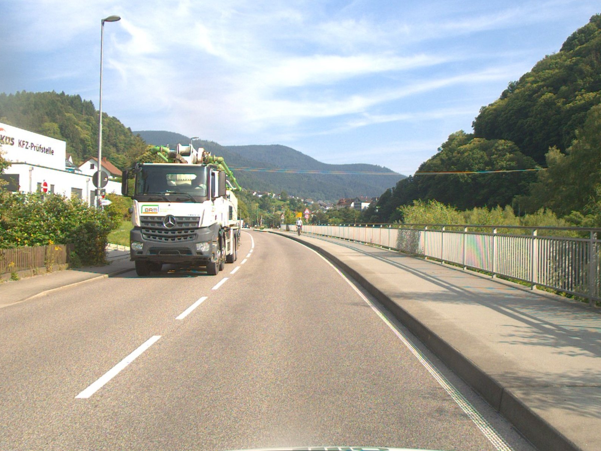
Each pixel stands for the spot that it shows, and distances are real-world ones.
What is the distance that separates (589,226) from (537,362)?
185 inches

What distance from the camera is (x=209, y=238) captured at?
17.6m

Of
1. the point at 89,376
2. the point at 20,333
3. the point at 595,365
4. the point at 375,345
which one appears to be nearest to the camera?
the point at 595,365

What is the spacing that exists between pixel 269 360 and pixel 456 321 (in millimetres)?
2836

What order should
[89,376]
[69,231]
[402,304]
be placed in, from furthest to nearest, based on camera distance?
[69,231] > [402,304] > [89,376]

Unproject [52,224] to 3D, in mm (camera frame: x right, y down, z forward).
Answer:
(-8115, -27, 19925)

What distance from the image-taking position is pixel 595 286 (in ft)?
31.5

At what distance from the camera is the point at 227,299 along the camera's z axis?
12502mm

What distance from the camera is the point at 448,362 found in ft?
21.4

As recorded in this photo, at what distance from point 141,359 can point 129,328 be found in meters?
2.25

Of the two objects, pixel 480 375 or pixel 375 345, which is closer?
pixel 480 375

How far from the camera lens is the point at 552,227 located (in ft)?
36.4

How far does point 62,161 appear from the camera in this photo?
47.9m

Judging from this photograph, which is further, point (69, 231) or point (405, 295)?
point (69, 231)

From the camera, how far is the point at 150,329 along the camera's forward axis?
8.81 meters

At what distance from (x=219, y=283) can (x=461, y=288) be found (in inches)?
245

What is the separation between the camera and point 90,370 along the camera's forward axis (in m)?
6.40

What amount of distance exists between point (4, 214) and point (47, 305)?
10.3m

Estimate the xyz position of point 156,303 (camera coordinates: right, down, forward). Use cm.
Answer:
(-283, 145, 1192)

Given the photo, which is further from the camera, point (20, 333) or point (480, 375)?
point (20, 333)

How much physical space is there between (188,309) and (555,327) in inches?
244

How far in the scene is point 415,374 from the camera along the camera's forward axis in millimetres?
6240

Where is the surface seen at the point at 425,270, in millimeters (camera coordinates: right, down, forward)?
(3393, 1176, 16461)
